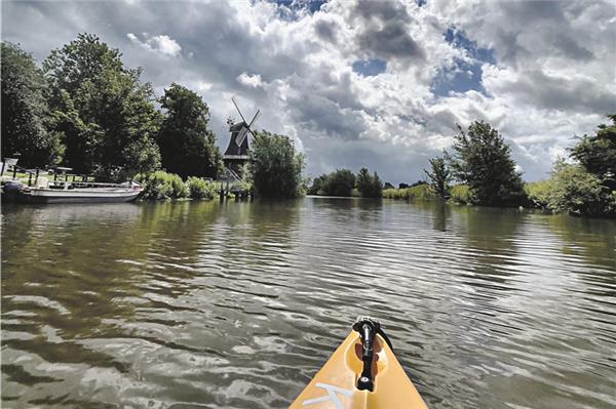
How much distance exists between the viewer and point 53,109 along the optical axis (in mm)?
41781

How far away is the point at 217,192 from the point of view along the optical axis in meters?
45.5

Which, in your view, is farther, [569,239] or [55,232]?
[569,239]

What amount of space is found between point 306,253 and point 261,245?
1.80m

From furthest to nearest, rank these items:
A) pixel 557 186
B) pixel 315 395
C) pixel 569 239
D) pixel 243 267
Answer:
pixel 557 186 > pixel 569 239 > pixel 243 267 > pixel 315 395

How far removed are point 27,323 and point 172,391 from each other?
262 cm

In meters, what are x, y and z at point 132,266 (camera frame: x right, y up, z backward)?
(-3.79, -1.33, -7.34)

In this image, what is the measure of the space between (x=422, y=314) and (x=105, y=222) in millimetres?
13667

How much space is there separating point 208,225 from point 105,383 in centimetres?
1278

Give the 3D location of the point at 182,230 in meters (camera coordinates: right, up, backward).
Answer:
(-4.93, -1.01, -13.30)

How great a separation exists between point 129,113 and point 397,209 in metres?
28.7

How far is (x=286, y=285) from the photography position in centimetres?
646

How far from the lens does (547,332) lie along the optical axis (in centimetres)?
472

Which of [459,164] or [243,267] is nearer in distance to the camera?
[243,267]

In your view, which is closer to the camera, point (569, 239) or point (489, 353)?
point (489, 353)

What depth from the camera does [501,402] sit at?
307 centimetres

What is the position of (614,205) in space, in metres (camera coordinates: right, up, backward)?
(25.07, -0.08, -27.73)

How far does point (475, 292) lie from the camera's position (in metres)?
6.48

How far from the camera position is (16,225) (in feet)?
39.9

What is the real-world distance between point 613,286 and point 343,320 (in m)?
6.38

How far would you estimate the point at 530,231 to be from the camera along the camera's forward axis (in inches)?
682

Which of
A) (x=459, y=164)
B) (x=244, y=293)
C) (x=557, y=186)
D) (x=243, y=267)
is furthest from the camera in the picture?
(x=459, y=164)

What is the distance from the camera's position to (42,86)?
92.5 feet
